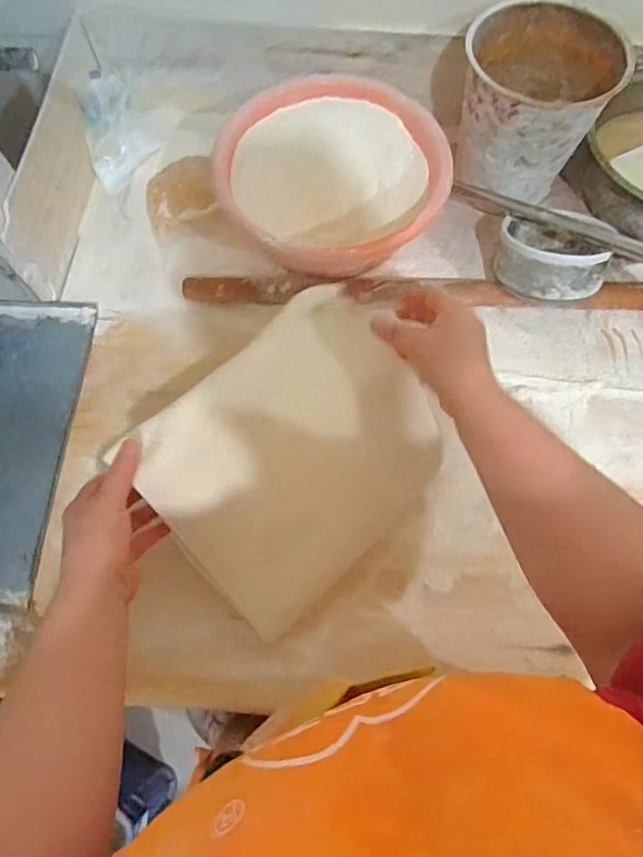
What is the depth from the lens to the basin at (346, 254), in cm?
63.9
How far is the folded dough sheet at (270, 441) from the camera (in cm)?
51.9
